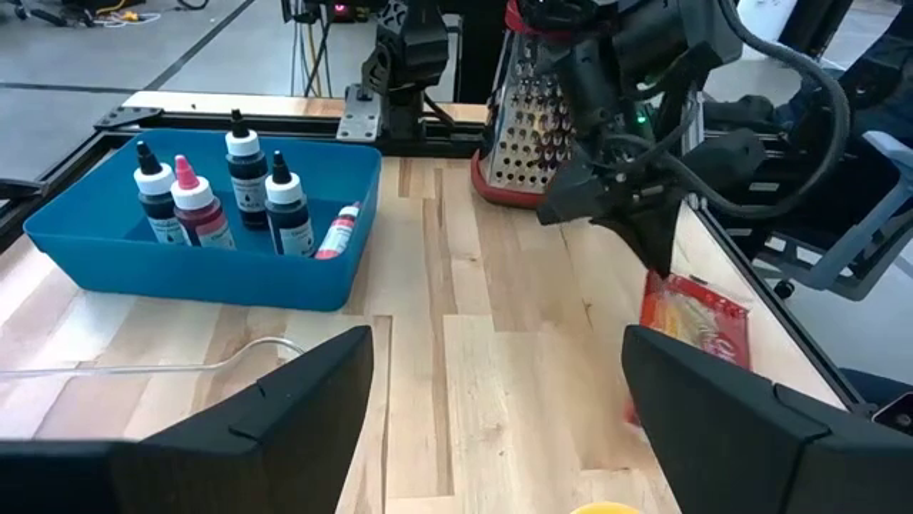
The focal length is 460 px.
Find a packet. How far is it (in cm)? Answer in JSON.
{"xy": [695, 317], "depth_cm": 39.8}
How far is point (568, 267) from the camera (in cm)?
46.7
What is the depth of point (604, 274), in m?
0.462
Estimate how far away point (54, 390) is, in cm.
32.3
